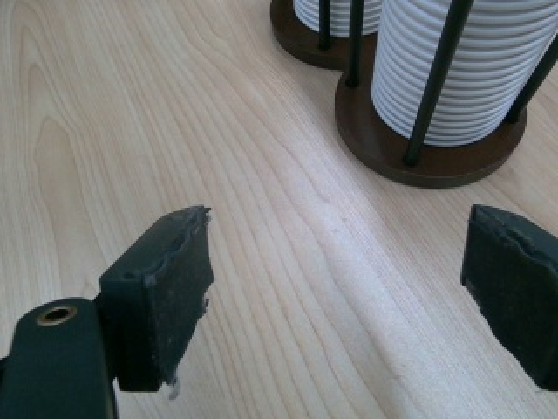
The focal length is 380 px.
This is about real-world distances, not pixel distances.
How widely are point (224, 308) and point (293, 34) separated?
0.184 meters

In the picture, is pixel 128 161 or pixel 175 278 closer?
pixel 175 278

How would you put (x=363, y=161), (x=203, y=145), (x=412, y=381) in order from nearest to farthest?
(x=412, y=381) < (x=363, y=161) < (x=203, y=145)

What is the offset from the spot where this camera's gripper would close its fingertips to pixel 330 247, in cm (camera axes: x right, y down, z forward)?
(0.9, 1.2, 7.9)

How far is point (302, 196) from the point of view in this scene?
0.206 meters

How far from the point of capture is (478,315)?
16.5 cm

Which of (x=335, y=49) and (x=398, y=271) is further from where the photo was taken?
(x=335, y=49)

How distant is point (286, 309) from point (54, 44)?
0.889 ft

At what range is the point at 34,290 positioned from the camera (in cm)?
20.0

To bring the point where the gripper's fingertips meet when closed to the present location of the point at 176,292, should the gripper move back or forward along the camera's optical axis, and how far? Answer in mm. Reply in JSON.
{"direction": "back", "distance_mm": 34}

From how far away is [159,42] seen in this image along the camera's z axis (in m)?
0.283

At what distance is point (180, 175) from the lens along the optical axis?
223 mm

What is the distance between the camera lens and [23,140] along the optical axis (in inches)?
9.93

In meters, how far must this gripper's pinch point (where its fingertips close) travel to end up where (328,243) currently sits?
0.081

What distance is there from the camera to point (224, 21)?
28.7cm

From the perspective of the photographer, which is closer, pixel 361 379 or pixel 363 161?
pixel 361 379

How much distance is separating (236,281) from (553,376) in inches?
5.56

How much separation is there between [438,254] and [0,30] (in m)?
0.363

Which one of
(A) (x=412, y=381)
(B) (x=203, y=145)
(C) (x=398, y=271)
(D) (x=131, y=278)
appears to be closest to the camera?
(D) (x=131, y=278)

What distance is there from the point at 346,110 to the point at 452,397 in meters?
0.154

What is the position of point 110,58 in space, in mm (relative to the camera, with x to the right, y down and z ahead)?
(-121, -109, 282)

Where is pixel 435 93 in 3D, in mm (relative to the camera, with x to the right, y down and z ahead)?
(62, -46, 147)

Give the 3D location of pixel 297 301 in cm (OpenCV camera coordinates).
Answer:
(0.9, 4.3, 17.9)

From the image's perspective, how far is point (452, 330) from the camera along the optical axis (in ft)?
0.536

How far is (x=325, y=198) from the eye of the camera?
0.204 m

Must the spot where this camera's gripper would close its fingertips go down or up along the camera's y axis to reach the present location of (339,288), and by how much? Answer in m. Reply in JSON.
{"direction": "down", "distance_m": 0.031}

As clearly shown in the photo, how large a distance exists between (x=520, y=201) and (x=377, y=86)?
9.7cm
